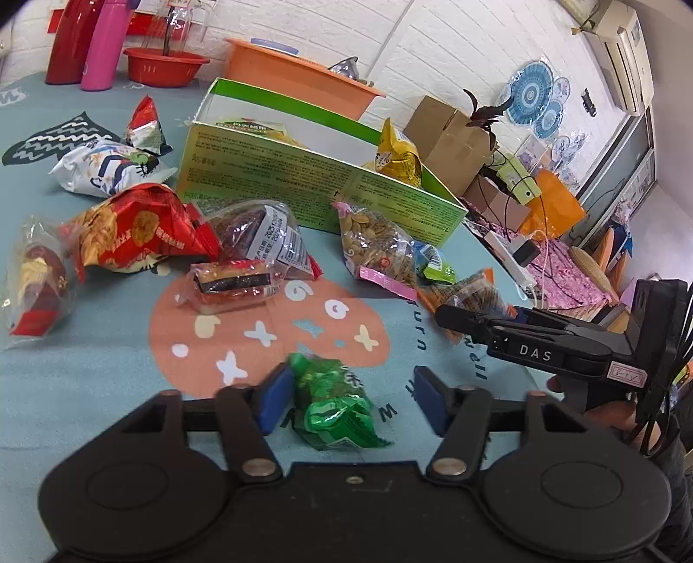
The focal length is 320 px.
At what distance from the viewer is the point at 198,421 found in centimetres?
8.3

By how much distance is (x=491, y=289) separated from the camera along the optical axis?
256 millimetres

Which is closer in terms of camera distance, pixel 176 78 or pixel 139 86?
pixel 139 86

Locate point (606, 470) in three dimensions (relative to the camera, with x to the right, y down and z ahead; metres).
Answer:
(0.055, 0.038, 0.047)

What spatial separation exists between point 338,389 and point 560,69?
152.6 centimetres

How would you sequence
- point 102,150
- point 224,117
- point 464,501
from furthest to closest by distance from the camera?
point 224,117
point 102,150
point 464,501

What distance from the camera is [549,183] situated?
115.4 cm

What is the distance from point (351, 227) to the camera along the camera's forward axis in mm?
257

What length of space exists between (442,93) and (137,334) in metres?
1.053

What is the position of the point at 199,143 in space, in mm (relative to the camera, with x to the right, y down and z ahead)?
(-112, -110, 194)

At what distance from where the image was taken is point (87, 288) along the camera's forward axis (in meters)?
0.134

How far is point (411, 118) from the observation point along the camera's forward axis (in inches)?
34.87

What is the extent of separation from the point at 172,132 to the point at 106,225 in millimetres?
262

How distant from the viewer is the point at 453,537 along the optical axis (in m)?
0.041

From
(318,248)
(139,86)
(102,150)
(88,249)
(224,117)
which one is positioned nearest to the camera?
(88,249)

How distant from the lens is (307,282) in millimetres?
229

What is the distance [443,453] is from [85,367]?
15.2cm

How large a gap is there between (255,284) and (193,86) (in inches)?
23.07

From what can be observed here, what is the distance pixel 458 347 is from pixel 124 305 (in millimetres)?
246

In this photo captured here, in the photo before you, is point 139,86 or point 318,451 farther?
point 139,86

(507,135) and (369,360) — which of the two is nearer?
(369,360)

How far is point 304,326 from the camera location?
0.198 m

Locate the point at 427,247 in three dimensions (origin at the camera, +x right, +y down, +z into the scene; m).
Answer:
(0.072, -0.048, 0.315)
